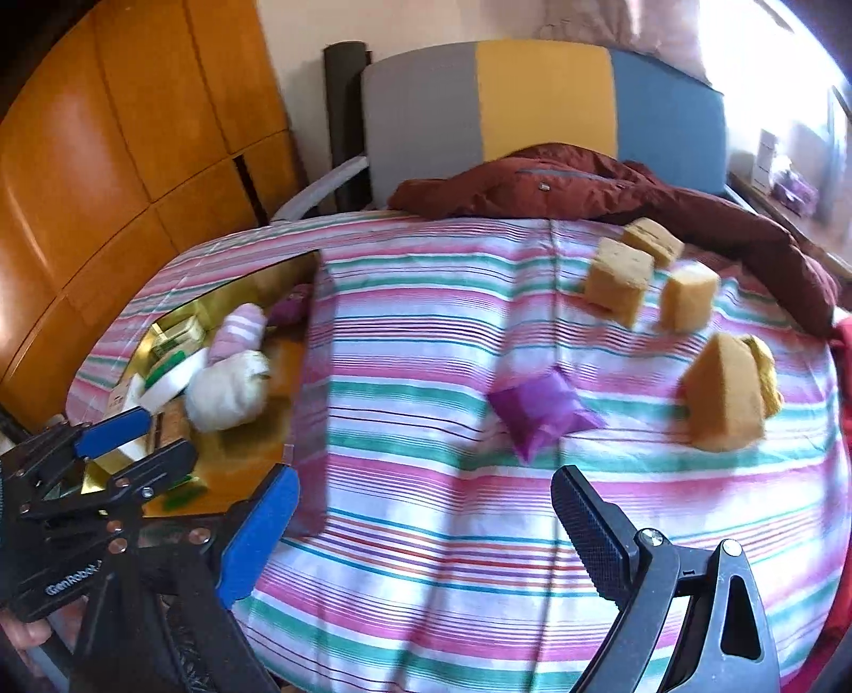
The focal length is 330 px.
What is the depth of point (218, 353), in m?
0.267
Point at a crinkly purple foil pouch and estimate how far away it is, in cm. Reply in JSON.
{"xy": [543, 413], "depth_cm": 17.8}
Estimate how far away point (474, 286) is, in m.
0.310
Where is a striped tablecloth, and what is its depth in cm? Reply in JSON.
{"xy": [426, 405], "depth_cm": 23.1}
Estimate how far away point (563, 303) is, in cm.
27.4
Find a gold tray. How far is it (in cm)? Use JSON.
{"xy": [298, 270], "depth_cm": 33.0}
